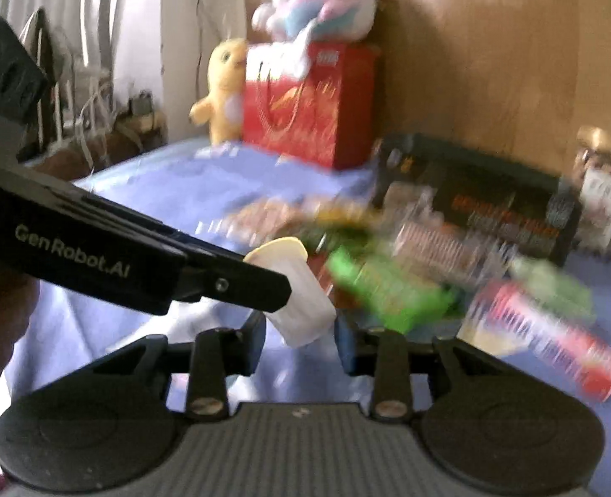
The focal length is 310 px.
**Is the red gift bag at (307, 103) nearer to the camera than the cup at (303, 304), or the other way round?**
the cup

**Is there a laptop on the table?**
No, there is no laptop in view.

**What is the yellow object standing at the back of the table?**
A plush toy

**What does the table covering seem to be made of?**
Fabric

